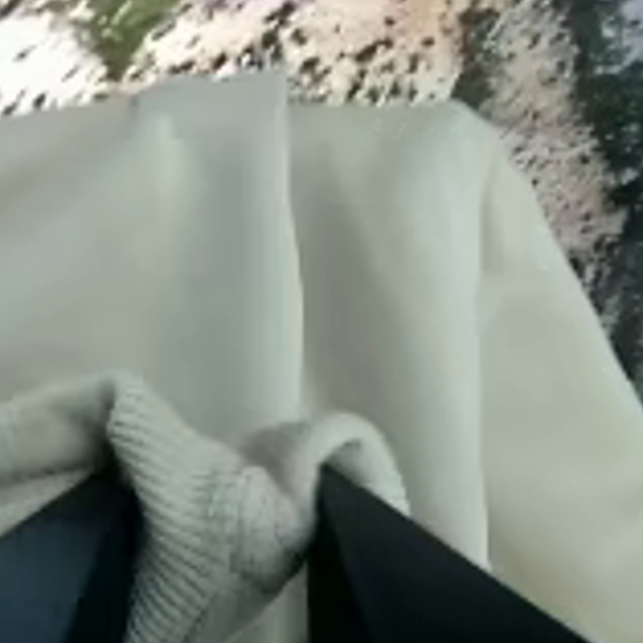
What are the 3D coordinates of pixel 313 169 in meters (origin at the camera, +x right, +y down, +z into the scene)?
(-0.003, -0.043, 0.273)

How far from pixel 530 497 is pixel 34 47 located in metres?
0.217

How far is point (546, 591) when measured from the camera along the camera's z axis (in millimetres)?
339

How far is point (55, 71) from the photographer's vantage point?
10.59 inches

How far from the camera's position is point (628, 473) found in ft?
1.120

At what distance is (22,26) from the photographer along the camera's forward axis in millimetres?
265

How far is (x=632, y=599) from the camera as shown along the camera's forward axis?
1.137 ft

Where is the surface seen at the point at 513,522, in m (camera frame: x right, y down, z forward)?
(0.066, 0.070, 0.331)

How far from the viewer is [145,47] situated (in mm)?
277

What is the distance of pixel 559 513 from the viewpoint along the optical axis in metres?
0.336

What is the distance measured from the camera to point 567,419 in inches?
13.07

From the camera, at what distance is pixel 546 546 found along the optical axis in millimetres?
337

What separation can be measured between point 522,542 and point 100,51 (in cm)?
21.4

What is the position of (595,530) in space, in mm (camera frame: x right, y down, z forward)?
(97, 74, 342)
